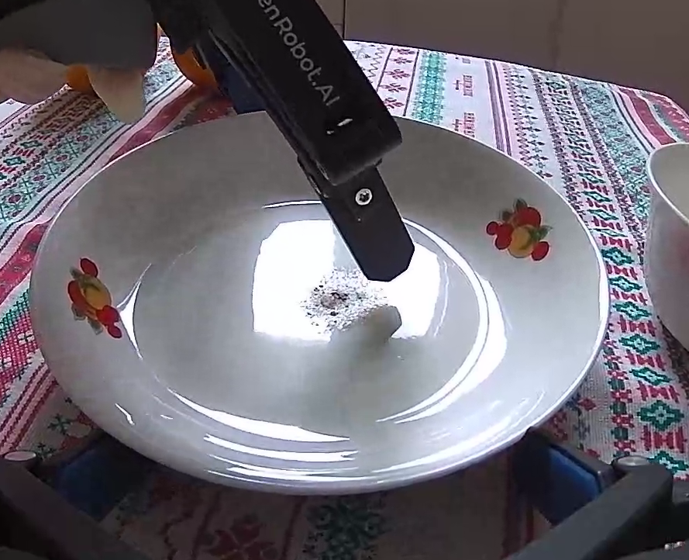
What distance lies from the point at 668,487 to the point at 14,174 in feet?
1.049

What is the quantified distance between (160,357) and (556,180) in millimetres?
219

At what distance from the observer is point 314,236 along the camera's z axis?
223 millimetres

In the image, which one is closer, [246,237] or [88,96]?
[246,237]

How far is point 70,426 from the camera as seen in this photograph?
15.6 cm

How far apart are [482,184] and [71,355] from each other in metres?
0.167

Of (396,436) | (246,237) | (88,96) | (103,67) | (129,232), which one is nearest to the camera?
(396,436)

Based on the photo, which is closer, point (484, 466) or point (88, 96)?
point (484, 466)

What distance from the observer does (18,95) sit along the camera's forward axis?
0.155 metres

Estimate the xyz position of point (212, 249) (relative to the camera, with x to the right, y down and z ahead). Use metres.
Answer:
(-0.049, -0.011, 0.210)

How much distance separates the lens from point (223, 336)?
0.584ft

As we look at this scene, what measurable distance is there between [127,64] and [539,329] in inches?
6.05

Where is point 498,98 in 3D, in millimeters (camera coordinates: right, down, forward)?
(106, -124, 374)

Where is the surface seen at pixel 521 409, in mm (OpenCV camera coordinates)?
(43, 32, 135)

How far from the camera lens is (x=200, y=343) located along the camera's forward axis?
0.172 m

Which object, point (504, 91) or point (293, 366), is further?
point (504, 91)

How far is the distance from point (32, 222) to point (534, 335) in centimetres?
21.8

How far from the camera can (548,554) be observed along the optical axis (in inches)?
2.54

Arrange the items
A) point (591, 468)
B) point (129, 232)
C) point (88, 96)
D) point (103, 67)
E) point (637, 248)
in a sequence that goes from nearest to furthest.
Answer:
point (591, 468) → point (103, 67) → point (129, 232) → point (637, 248) → point (88, 96)

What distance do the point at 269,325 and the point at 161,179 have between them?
0.076 metres

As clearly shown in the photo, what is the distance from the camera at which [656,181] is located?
19.3cm

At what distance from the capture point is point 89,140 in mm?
304

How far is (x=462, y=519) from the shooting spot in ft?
0.464
